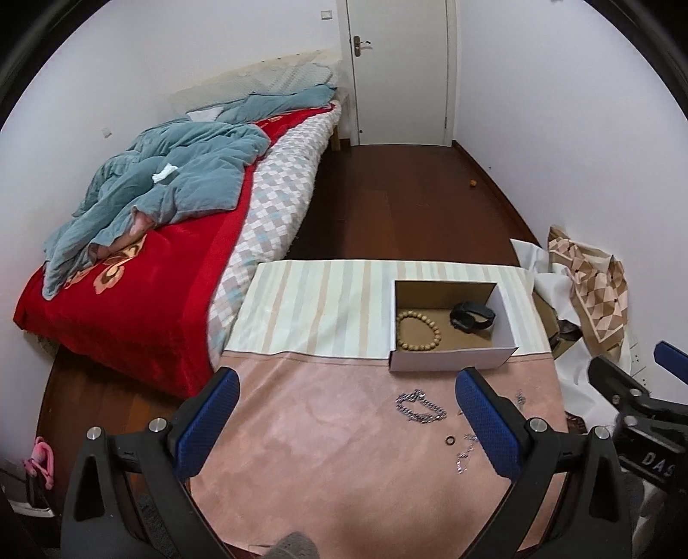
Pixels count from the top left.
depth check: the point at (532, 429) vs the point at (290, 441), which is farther point at (290, 441)
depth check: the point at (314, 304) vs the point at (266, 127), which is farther point at (266, 127)
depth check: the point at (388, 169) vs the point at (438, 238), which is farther point at (388, 169)
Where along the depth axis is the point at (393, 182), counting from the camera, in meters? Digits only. 1.64
